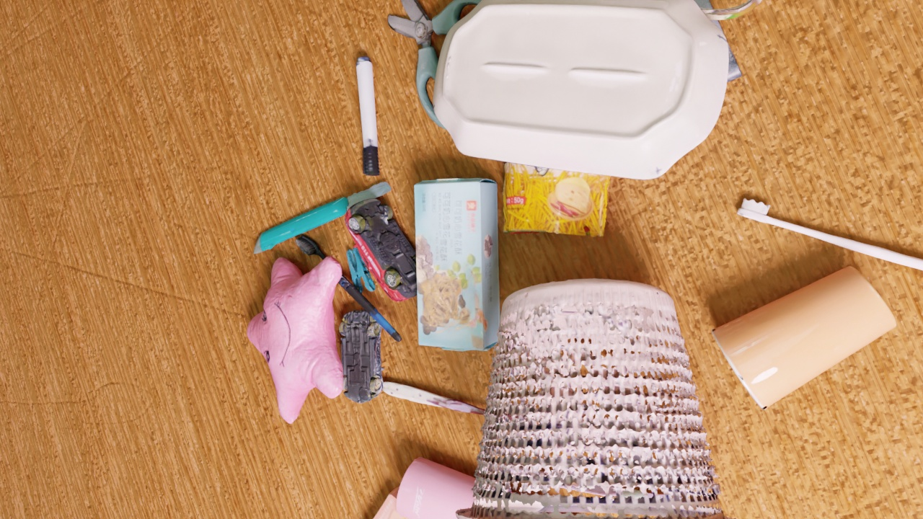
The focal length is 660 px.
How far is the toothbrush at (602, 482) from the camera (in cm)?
66.6
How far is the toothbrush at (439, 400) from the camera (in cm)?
72.3
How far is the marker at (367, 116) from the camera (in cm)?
73.5
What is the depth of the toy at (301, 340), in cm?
76.6
